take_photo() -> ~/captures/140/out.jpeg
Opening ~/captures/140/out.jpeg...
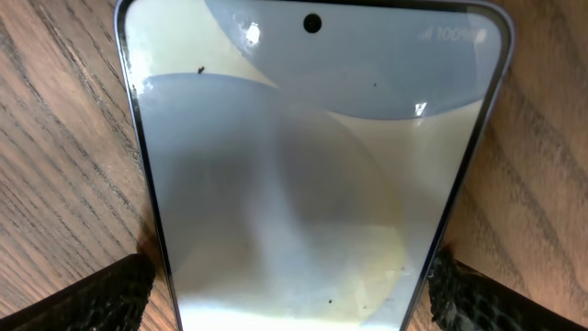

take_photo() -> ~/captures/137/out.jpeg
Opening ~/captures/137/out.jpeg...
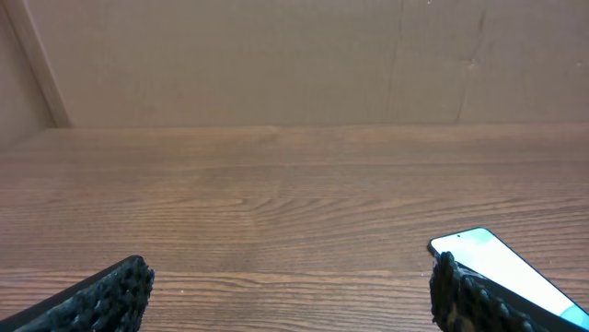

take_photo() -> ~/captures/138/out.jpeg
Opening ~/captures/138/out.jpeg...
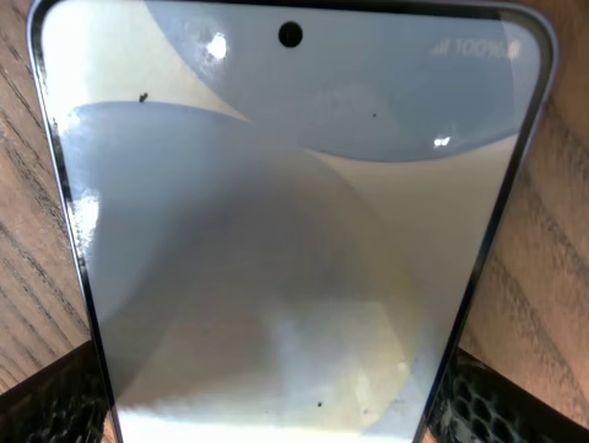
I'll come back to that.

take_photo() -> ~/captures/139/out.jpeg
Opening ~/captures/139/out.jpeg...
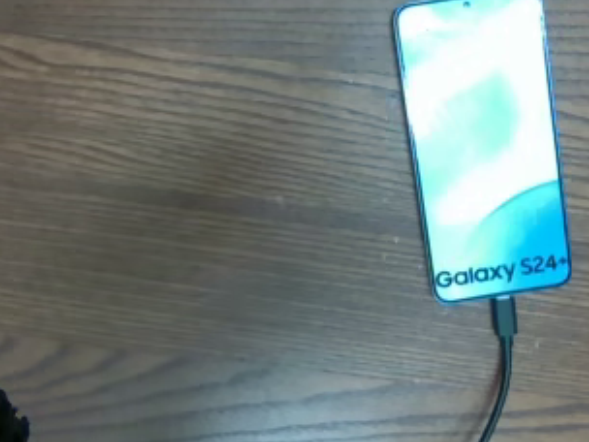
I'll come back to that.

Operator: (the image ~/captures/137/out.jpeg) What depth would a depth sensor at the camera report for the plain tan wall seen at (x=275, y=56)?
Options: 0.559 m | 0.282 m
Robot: 0.559 m
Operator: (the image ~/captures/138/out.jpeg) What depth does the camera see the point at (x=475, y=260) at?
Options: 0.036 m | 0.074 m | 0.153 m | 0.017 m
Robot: 0.074 m
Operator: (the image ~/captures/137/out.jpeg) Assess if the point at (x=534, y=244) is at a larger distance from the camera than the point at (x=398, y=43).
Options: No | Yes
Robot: No
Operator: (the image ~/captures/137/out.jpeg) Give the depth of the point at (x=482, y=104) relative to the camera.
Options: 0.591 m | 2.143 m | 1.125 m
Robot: 0.591 m
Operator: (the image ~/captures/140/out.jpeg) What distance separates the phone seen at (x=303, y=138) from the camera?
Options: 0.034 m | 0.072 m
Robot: 0.072 m
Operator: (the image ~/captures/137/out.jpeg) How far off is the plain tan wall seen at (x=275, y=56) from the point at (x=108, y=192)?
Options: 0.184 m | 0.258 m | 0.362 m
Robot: 0.362 m
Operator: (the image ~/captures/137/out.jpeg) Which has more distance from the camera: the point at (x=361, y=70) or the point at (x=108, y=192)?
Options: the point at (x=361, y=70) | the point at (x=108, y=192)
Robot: the point at (x=361, y=70)
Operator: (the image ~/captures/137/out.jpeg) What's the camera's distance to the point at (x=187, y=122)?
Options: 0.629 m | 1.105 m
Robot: 0.629 m
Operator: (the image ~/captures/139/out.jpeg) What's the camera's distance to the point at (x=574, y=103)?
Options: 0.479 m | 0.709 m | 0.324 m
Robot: 0.324 m
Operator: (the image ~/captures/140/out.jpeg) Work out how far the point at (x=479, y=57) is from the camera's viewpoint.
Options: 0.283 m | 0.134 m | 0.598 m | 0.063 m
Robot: 0.063 m
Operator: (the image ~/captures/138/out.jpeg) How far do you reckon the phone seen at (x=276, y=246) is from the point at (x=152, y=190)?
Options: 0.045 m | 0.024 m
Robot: 0.024 m
